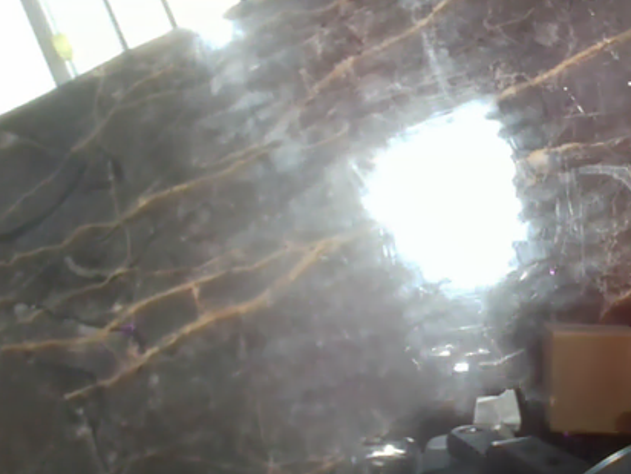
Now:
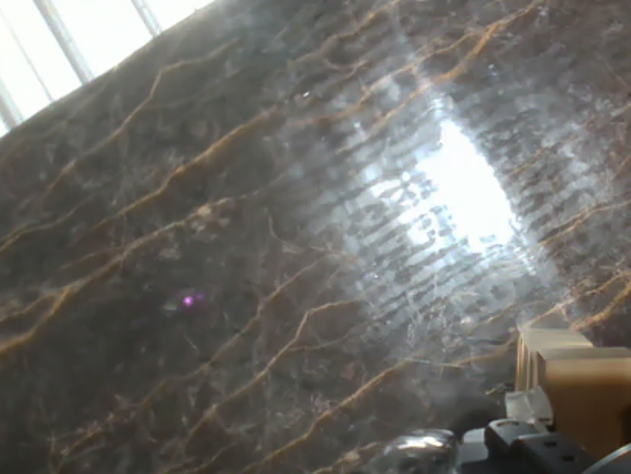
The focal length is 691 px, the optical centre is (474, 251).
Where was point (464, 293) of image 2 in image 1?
out of view
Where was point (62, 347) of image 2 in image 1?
out of view
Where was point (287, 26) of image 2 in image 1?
[21, 200]
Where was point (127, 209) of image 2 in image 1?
out of view
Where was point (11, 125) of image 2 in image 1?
out of view
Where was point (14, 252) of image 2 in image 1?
out of view
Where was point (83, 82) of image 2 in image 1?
out of view
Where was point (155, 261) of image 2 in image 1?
out of view
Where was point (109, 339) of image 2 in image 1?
out of view
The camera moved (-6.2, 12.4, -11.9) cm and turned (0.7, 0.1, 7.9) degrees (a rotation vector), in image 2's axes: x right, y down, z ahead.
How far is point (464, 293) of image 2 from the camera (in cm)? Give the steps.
In image 1: out of view, so can't triangulate
Estimated depth ≈ 35.5 cm
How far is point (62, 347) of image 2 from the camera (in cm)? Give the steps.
In image 1: out of view, so can't triangulate
Estimated depth ≈ 35.8 cm
